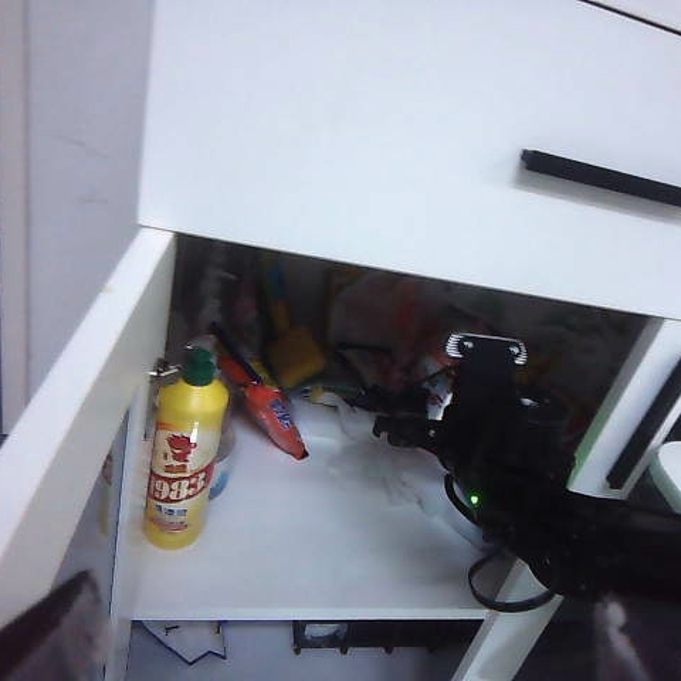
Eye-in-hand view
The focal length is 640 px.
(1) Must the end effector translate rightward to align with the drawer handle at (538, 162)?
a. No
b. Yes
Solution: b
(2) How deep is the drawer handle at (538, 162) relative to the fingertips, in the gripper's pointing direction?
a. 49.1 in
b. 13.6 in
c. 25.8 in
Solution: b
